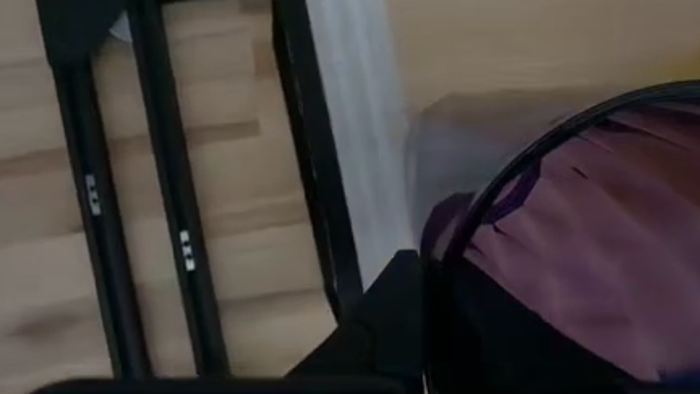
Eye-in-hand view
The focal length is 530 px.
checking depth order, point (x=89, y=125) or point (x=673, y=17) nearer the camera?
point (x=673, y=17)
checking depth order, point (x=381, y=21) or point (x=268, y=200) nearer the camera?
point (x=381, y=21)
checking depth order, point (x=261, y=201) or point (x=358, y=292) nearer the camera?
point (x=358, y=292)
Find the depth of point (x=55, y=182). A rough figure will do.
387 mm
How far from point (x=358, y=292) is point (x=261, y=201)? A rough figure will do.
191 mm
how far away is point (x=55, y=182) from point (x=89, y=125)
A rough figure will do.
49 mm
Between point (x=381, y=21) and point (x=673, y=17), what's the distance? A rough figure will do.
164 mm
